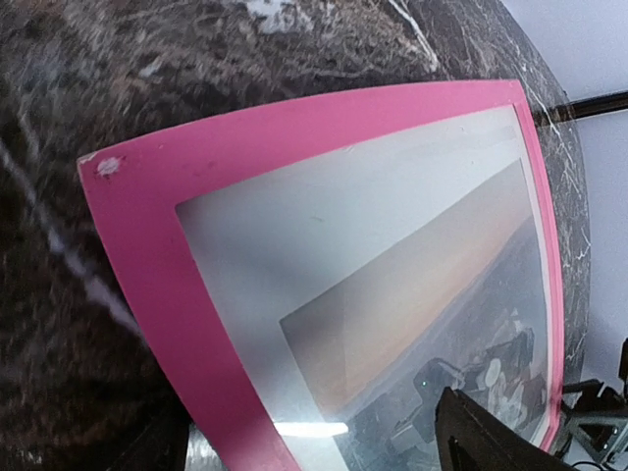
Checking: how far is point (301,166) from my camera right now?
121 millimeters
the depth at point (126,219)?
83 millimeters
Let me check the distance from point (554,249) to point (301,166).
349 millimeters
Quick one: point (76,248) or point (572,287), which is farther out from the camera?
point (572,287)
Does point (554,249) fall at a range of less than 200 millimeters from the camera? Reply YES or NO.
NO
